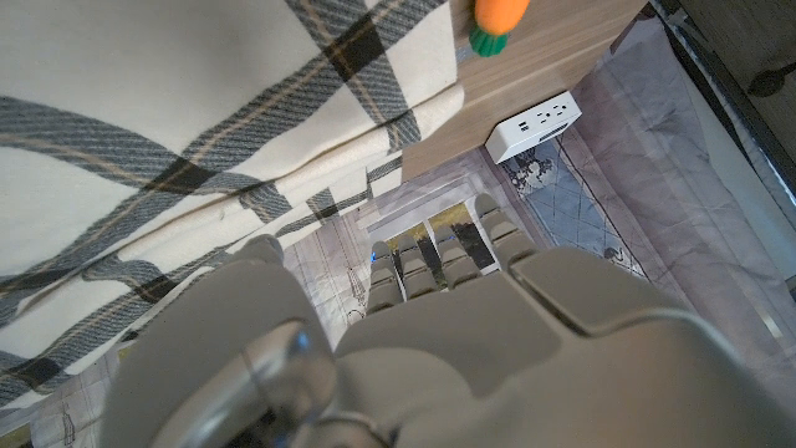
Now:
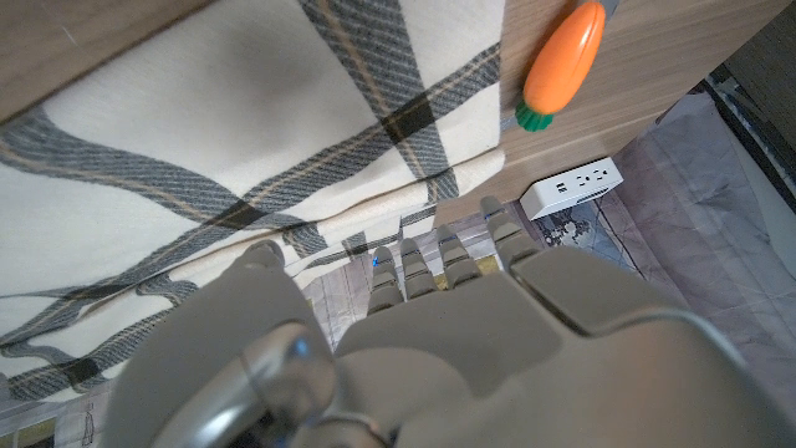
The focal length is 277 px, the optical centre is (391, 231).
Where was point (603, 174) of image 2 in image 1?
[563, 109]
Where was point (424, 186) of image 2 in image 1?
[385, 131]
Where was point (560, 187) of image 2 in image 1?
[522, 126]
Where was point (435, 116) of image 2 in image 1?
[385, 44]
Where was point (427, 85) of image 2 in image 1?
[369, 3]
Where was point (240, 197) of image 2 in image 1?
[179, 154]
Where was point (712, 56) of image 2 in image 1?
out of view
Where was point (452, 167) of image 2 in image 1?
[411, 108]
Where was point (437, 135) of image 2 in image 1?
[390, 69]
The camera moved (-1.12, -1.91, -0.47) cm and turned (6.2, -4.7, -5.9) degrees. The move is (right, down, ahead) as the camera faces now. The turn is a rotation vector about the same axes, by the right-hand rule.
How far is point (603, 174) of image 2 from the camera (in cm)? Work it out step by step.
In image 1: (563, 109)
Lens distortion: small, but non-square pixels can throw off triangulation
Depth by eye ≈ 45.8 cm
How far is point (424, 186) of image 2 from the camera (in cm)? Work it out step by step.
In image 1: (385, 131)
Lens distortion: small, but non-square pixels can throw off triangulation
Depth by eye ≈ 31.7 cm
